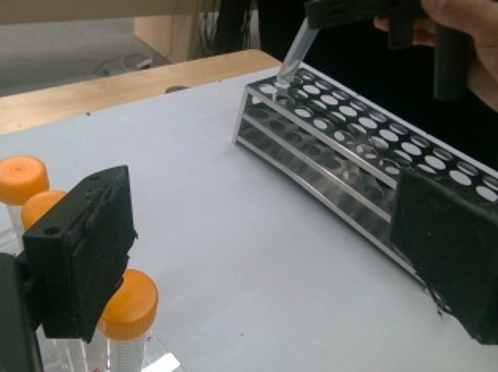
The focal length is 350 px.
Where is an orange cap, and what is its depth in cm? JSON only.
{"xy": [127, 317], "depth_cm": 10.8}
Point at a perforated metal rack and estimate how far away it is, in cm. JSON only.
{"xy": [337, 143], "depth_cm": 30.0}
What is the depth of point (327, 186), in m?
0.332
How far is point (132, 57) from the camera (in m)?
2.061
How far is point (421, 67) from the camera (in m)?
0.975
